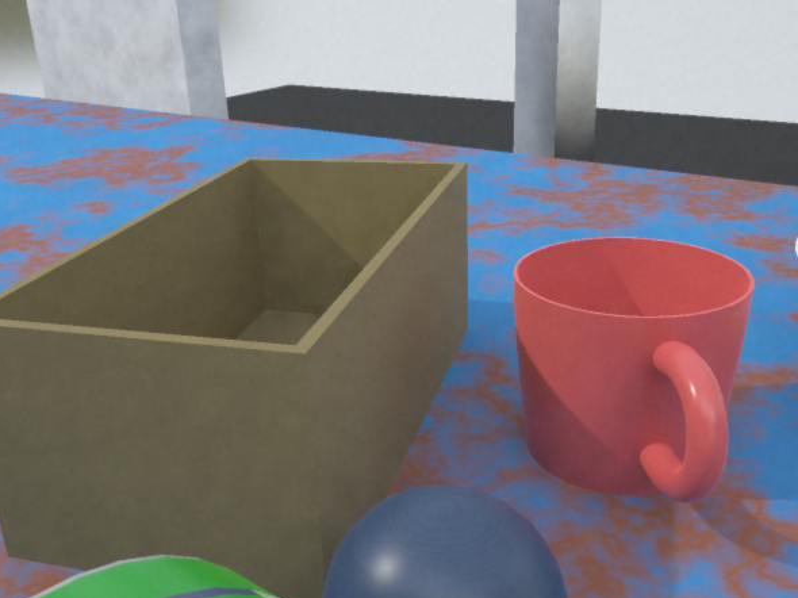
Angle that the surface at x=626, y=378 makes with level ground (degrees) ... 86
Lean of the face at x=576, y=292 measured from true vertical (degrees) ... 4
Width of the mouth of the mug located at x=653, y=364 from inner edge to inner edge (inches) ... 3
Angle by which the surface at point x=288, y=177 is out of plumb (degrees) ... 0
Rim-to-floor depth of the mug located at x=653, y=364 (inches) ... 2
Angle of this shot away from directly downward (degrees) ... 68
